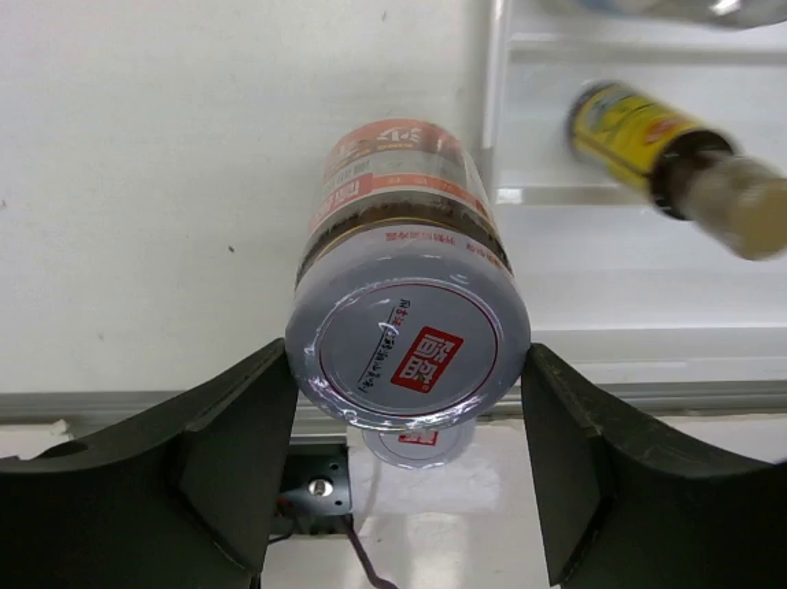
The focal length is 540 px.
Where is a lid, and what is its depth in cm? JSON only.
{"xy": [409, 328], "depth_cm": 13.1}
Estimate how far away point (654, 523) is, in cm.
6.0
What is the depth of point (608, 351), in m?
0.386
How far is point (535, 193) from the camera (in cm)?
32.5
